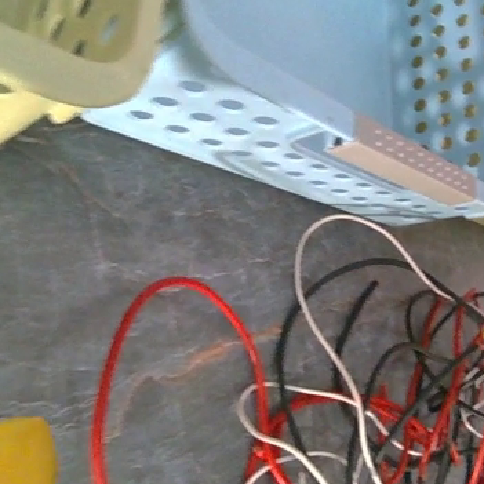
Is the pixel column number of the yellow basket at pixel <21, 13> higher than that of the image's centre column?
no
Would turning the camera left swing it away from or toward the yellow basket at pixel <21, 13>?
toward
